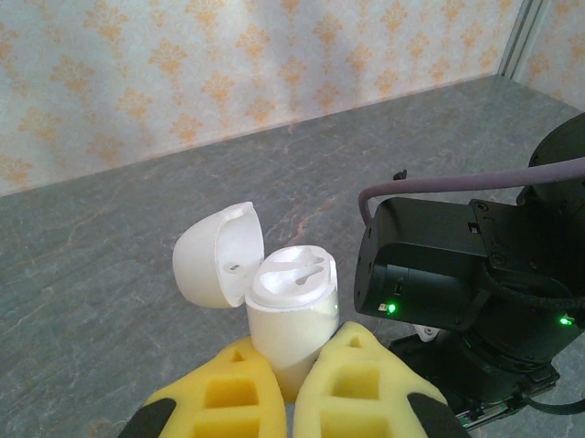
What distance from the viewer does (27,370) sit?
0.370 meters

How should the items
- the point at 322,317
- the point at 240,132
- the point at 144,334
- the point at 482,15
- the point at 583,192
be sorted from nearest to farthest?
the point at 322,317 < the point at 583,192 < the point at 144,334 < the point at 240,132 < the point at 482,15

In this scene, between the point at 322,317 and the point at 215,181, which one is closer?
the point at 322,317

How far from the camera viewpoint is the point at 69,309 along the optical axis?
16.61 inches

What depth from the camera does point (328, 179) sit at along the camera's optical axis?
58.2 centimetres

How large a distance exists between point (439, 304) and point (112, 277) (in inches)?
15.88

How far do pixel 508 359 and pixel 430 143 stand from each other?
0.508 m

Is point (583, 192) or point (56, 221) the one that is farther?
point (56, 221)

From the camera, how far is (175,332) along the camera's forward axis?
39.5 centimetres

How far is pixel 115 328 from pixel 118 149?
0.348 meters

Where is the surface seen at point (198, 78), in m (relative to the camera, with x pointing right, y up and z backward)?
(-0.151, 0.241, -0.607)

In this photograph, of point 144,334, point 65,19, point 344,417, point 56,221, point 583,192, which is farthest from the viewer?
point 56,221

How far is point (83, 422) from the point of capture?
0.331 metres

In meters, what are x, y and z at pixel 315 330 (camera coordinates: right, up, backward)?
(0.006, -0.024, -0.078)

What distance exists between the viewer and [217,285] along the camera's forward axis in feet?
0.256

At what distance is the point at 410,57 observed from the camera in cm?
75.1

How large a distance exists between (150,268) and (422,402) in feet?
1.482

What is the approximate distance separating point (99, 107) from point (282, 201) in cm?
33.2

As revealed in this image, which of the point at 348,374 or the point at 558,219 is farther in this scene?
the point at 558,219

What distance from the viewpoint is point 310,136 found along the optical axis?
682mm

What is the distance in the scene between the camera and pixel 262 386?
67 millimetres

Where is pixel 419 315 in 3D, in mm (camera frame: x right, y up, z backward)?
(70, -51, -191)

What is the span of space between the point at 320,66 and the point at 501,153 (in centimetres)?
36.1
